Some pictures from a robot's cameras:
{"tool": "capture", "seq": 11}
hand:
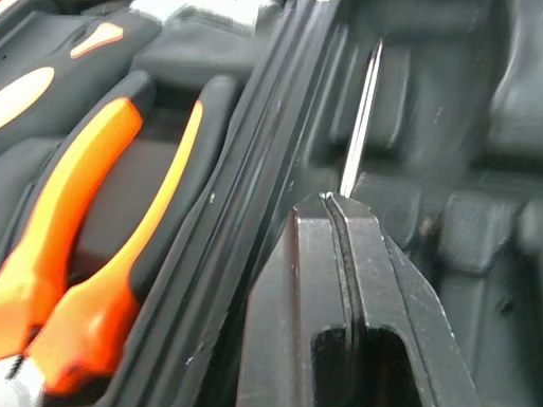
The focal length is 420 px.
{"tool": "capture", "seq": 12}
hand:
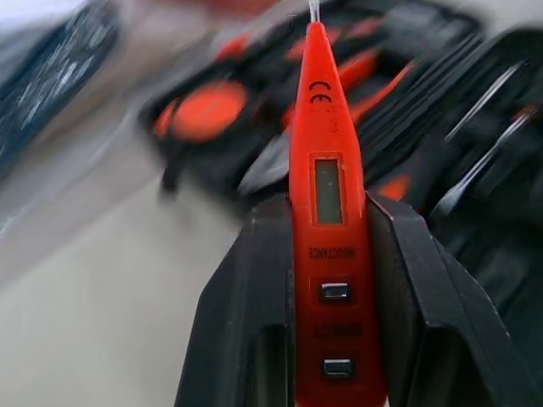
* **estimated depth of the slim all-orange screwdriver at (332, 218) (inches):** 3.3
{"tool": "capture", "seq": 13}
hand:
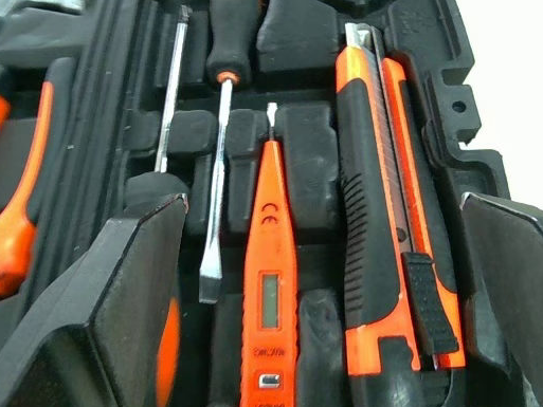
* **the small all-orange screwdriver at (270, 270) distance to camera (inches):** 5.2
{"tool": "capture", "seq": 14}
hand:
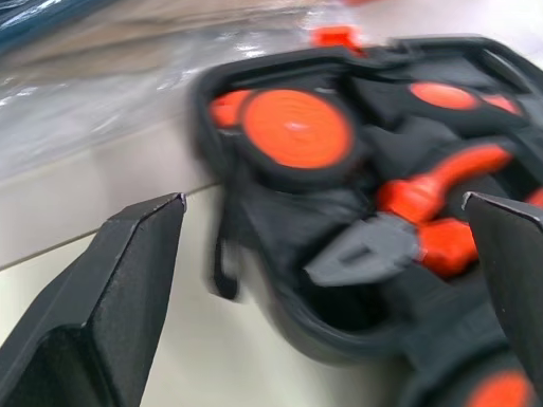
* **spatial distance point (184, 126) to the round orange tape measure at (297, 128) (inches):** 2.2
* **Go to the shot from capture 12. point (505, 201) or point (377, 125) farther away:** point (377, 125)
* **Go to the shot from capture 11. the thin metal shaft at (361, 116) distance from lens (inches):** 5.2
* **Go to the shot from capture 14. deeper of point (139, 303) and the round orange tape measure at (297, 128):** round orange tape measure at (297, 128)
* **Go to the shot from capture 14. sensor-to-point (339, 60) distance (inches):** 8.3
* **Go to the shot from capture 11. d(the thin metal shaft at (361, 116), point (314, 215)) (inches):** 2.6
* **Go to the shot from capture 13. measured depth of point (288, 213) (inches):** 5.6
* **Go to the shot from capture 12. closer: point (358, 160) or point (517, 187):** point (358, 160)
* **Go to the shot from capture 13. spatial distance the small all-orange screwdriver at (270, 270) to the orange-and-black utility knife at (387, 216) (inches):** 1.6
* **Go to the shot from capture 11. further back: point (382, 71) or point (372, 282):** point (382, 71)
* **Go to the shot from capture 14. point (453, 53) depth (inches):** 10.3
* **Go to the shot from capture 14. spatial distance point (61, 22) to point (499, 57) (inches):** 10.3
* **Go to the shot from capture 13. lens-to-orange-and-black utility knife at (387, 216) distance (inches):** 5.0
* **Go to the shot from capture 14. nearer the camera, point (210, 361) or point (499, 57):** point (210, 361)
